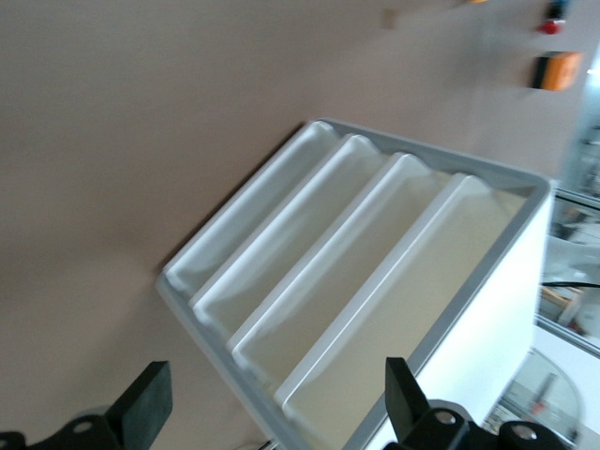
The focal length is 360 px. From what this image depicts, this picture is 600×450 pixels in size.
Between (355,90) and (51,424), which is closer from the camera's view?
(51,424)

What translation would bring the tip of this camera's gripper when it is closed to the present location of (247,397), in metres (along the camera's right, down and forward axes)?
(-0.032, 0.067, 0.112)

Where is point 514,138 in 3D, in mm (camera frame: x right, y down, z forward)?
(538, -232, 918)

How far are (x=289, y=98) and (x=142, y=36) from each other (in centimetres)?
17.2

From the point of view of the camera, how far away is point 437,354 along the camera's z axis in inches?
9.52

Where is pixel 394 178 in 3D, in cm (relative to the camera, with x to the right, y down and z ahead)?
(9.1, -5.0, 36.2)

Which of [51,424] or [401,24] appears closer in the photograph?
[51,424]

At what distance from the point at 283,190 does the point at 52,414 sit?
1.155 feet

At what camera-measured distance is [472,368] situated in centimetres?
31.4

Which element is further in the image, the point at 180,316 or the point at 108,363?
the point at 108,363

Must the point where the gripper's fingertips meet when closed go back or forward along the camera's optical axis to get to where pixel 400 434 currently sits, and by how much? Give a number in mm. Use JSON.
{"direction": "back", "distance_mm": 44}

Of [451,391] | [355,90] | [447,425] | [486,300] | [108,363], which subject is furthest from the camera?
[355,90]

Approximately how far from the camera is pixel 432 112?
632 millimetres

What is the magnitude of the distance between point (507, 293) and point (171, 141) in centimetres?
33.6

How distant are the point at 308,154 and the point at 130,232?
0.728ft

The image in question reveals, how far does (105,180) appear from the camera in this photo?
0.333 metres

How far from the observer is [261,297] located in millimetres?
367

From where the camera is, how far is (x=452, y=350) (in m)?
0.256

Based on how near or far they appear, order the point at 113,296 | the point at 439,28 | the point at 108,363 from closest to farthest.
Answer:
the point at 113,296
the point at 108,363
the point at 439,28

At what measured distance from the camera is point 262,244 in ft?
1.229

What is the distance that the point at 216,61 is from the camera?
356 millimetres

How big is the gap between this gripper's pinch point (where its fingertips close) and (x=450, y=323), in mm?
136

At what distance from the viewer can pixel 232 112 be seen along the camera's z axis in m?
0.389

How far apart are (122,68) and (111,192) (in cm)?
11.1

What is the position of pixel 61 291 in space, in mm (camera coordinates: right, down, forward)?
(-231, 59, 345)

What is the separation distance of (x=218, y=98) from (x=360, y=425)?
32.1 cm

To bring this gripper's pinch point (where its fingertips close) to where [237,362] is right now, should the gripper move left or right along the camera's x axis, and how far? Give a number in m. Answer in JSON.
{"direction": "left", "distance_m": 0.045}
